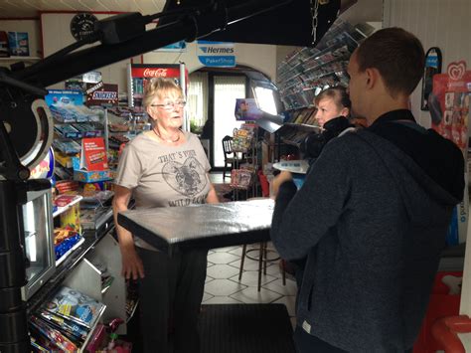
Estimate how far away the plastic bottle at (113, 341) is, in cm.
271.7
